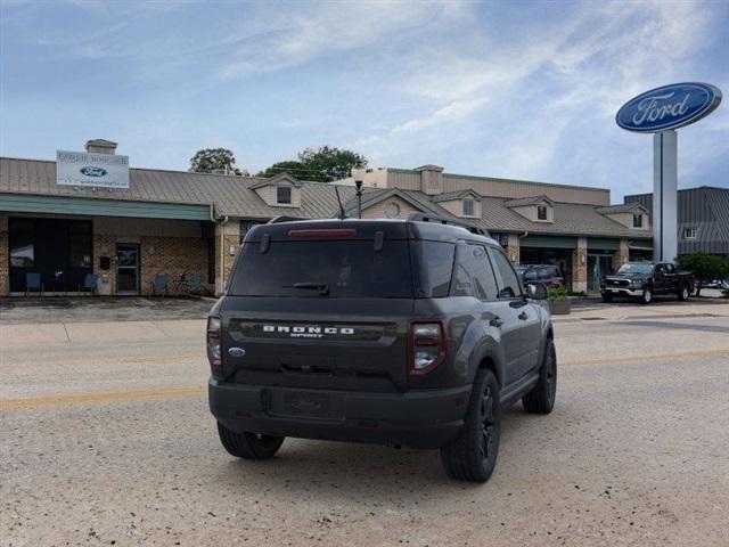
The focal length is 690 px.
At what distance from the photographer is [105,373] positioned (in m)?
9.62

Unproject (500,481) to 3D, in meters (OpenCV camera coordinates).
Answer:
(0.99, 1.51, 5.00)

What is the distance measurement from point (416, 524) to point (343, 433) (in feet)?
2.40

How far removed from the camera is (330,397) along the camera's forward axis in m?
4.47

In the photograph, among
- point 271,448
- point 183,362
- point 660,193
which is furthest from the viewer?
point 660,193

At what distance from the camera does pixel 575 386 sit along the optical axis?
8.83 m

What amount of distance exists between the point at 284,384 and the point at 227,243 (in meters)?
25.0

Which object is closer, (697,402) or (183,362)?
(697,402)

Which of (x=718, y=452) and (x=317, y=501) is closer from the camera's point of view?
(x=317, y=501)

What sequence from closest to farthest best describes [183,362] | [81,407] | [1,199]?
[81,407] → [183,362] → [1,199]

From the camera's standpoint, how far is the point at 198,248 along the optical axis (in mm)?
31984

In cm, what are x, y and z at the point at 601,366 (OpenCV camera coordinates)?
(366, 143, 1061)

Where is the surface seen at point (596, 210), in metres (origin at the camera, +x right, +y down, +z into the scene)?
(15.38, -4.20, 45.69)

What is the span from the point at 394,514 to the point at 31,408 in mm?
4576

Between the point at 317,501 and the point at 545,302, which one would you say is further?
the point at 545,302

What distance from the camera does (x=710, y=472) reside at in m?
5.29

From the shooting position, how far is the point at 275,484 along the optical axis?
4859 millimetres

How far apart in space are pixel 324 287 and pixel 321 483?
56.1 inches

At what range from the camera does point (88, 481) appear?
4.86 m

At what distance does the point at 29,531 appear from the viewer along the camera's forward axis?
3.98 meters

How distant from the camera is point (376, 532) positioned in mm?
4047

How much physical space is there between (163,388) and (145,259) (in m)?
23.5

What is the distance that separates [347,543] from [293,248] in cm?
202
